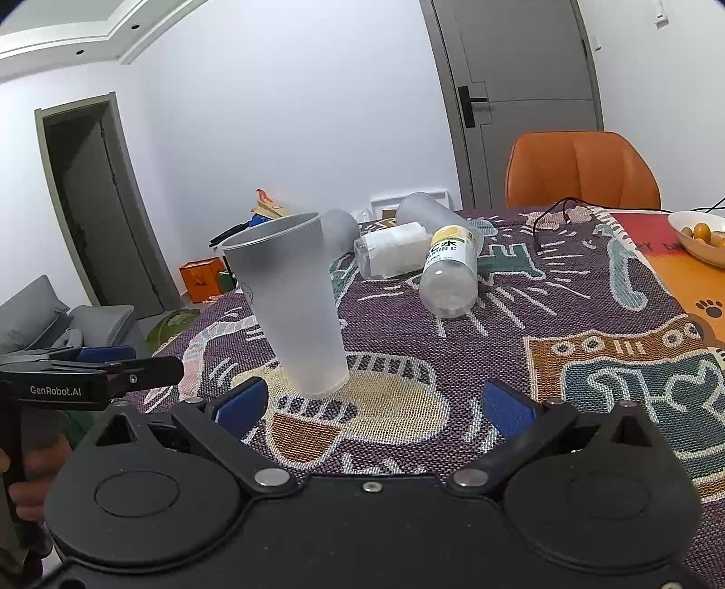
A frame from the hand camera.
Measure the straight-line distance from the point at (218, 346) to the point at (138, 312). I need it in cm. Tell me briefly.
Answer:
roughly 310 centimetres
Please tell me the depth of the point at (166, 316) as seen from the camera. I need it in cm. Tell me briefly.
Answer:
255 centimetres or so.
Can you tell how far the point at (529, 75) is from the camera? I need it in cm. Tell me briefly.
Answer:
Close to 132 centimetres.
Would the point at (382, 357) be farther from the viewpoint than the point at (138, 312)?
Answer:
no
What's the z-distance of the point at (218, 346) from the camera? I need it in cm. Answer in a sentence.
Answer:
It's about 40 centimetres away.
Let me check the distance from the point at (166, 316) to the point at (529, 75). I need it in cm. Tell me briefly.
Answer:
About 315 centimetres apart.
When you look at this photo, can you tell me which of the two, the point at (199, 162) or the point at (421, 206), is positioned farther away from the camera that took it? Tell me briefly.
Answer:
Looks like the point at (199, 162).
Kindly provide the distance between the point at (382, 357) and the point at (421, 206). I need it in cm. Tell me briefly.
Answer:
approx 29 centimetres
